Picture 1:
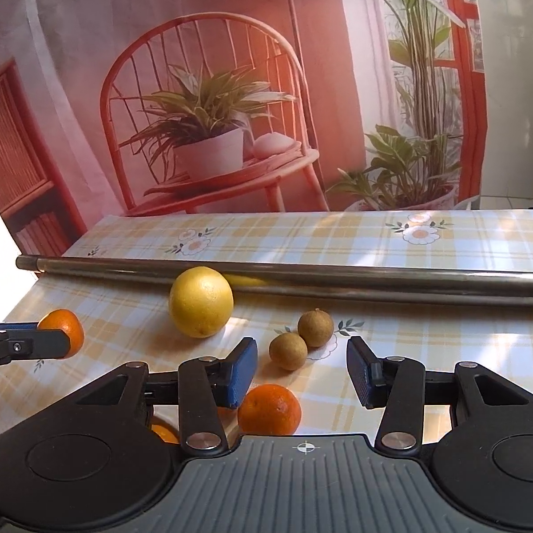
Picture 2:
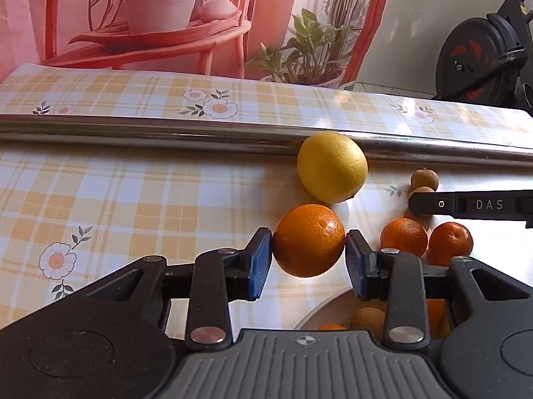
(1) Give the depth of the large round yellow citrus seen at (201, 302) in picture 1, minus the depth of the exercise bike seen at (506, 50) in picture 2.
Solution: -77.8 cm.
